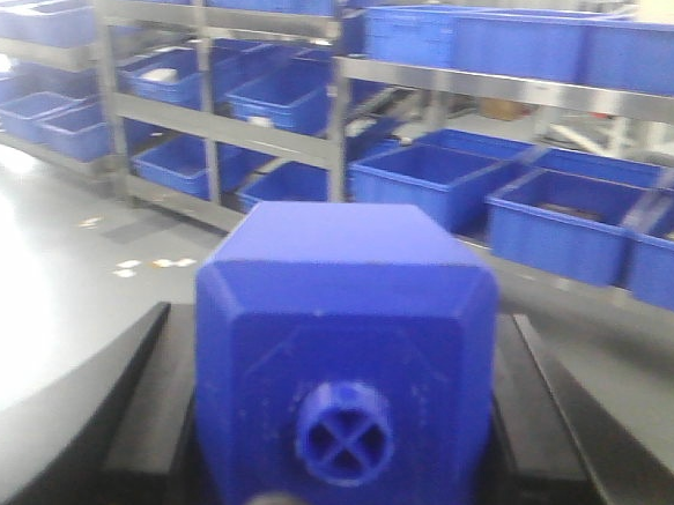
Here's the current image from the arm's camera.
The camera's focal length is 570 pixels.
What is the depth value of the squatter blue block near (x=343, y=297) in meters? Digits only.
0.08
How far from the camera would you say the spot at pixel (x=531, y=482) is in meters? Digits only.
0.08
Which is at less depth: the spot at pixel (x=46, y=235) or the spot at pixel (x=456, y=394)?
spot at pixel (x=456, y=394)
